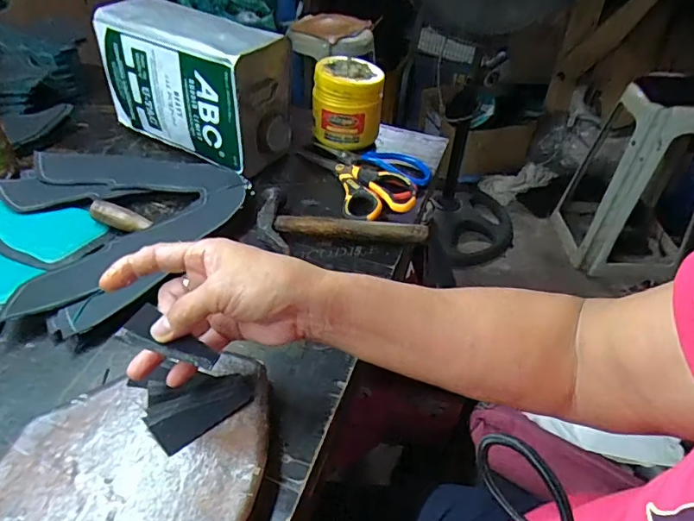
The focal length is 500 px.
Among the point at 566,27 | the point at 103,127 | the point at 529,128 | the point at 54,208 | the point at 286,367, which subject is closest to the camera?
the point at 286,367

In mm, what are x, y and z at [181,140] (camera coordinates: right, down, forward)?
(-217, -158, 651)

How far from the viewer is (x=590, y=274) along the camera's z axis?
154.7 centimetres

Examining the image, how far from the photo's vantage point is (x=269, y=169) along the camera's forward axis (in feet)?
2.13

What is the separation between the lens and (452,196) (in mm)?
1810

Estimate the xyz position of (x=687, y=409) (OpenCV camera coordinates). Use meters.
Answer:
(0.179, 0.078, 0.260)

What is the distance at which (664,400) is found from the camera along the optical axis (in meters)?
0.28

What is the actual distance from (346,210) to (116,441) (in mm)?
336

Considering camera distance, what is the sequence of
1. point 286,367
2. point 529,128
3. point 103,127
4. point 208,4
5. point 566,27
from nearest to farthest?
point 286,367 → point 103,127 → point 566,27 → point 529,128 → point 208,4

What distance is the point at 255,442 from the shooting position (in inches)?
13.76

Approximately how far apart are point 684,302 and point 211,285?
0.861ft

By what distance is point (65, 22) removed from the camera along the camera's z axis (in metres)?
1.75

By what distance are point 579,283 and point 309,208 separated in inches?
48.79

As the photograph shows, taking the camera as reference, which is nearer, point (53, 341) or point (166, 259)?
point (166, 259)

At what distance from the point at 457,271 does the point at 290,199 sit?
1.05 metres

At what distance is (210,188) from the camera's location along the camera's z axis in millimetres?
580

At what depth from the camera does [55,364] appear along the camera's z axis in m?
0.41

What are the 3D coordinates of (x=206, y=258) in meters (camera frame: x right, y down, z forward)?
(-0.095, -0.001, 0.337)

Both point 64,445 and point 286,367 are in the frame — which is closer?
point 64,445

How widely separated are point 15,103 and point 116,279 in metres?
0.53

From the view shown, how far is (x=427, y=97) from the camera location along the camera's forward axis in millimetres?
2017

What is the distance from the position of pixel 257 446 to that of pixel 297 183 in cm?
37.2

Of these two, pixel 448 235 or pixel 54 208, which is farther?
pixel 448 235
